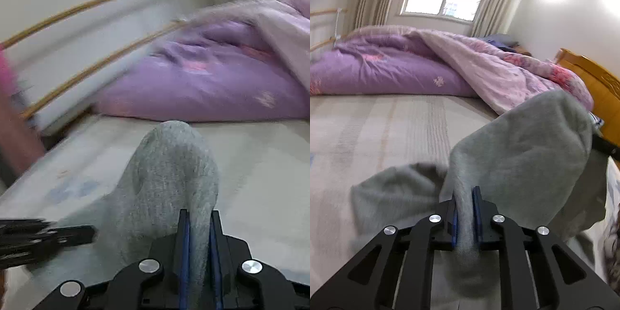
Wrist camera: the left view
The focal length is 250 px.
Operator: How far back from the lens is the surface at <150, 26> (m)? No need to be exact.
Robot: ~2.3 metres
Operator: Can you tell how far the surface at <39, 27> is from the camera (m)? No need to be exact.
Robot: ~1.4 metres
Operator: How far from the camera would you say the surface at <23, 66> is (m)? No need to be exact.
Robot: ~1.6 metres
Operator: Distance between the surface at <39, 27> and the surface at <71, 81> please
Measure in m. No need to be exact.
Robot: ~0.4 metres
Operator: Let me know the depth of the surface at <71, 81>. Measure in m. No need to be exact.
Robot: ~1.6 metres
Operator: please estimate depth for the surface at <207, 50>
Measure in m. No need to be exact.
Robot: ~0.8 metres
Operator: Say how far the surface at <232, 95> is from the surface at <150, 26>. Measure in m. No need to be exact.
Robot: ~2.1 metres
Operator: Taking depth into account, what's the distance between the surface at <222, 118> and the surface at <207, 50> (m)? No need to be exact.
Robot: ~0.4 metres
